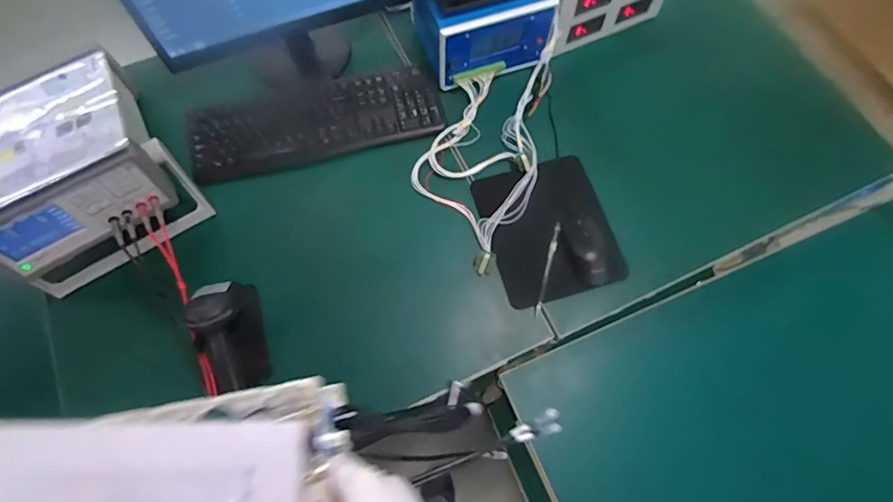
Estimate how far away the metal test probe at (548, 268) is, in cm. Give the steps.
Edges: (559, 222), (537, 314)
Actual size: about 15.0 cm
Apparent size = sqrt((559 - 537)^2 + (314 - 222)^2) = 95 px
Focal length: about 480 px
Distance from the camera = focal length * actual size / apparent size = 480 * 15.0 / 95 = 75.8 cm
